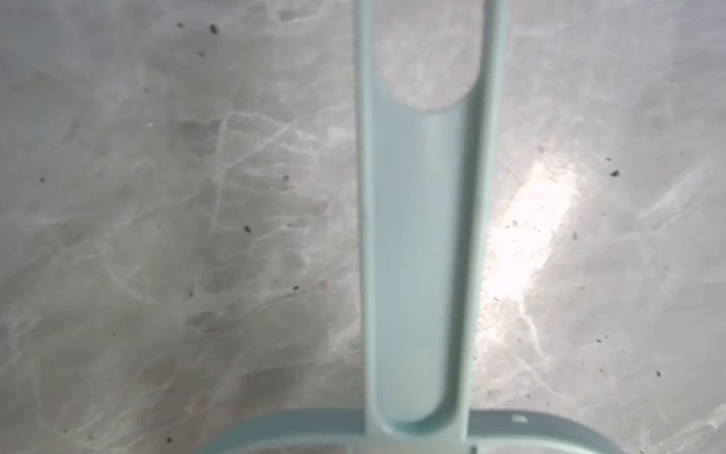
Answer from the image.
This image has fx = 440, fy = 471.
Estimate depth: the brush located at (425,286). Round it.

7 cm

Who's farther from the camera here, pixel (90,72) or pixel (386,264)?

pixel (90,72)

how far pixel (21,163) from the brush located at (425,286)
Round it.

11 cm

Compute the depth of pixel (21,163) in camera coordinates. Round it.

13 cm

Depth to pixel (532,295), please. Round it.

15 cm

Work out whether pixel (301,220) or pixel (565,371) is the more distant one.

pixel (565,371)

